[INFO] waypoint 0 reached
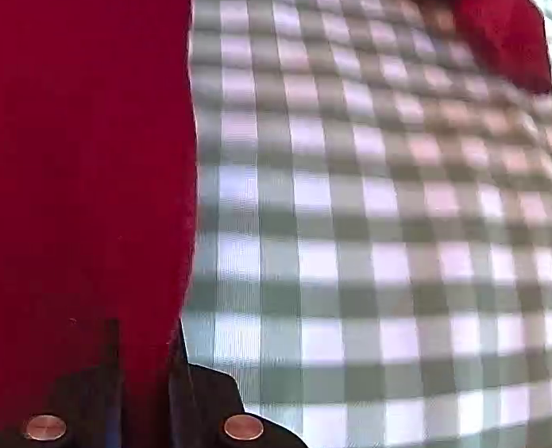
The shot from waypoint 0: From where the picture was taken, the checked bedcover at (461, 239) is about 21 cm away.
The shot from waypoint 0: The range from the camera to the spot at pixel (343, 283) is 19 cm.
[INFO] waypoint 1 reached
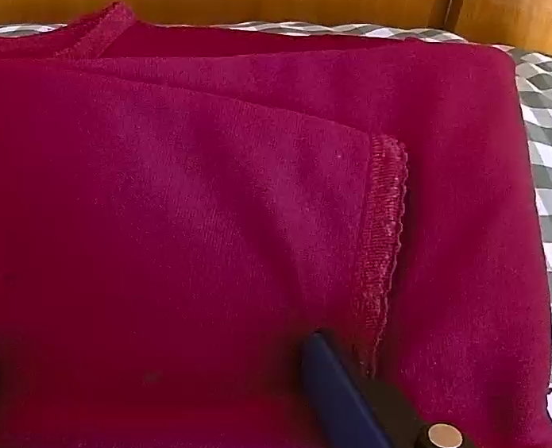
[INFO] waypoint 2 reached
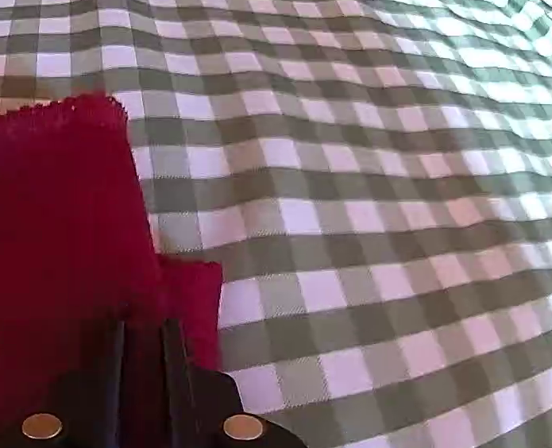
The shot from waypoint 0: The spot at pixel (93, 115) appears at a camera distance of 17 cm.
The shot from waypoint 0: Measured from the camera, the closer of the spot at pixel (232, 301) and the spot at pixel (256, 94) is the spot at pixel (232, 301).
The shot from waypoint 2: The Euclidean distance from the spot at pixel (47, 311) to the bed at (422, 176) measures 16 cm.
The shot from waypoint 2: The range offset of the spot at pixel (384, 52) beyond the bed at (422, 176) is 5 cm.
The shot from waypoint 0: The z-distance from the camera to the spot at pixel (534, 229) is 23 cm.
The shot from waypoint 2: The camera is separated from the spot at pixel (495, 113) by 27 cm.
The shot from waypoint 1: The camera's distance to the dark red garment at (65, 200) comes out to 12 cm.
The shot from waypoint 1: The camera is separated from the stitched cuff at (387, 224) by 13 cm.
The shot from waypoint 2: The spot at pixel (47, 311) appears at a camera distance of 12 cm.
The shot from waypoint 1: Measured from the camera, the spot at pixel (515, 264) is 13 cm away.
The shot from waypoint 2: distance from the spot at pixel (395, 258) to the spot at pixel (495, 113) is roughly 15 cm
